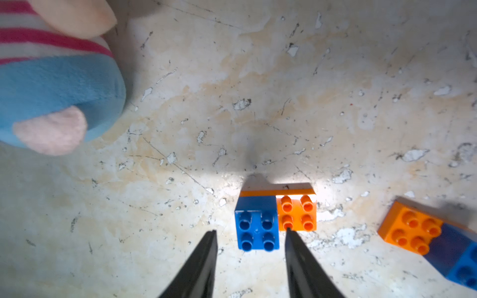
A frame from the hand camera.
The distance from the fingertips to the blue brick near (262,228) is 1.8 cm.
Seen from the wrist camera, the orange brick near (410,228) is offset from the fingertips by 12.5 cm right.
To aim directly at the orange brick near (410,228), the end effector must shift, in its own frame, down.
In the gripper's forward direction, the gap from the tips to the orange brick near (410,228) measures 2.6 cm.
